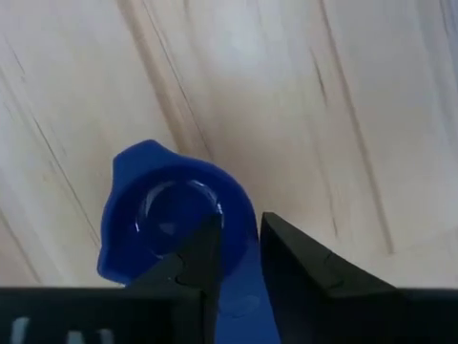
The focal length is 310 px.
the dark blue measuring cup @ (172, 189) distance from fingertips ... 3.0 centimeters
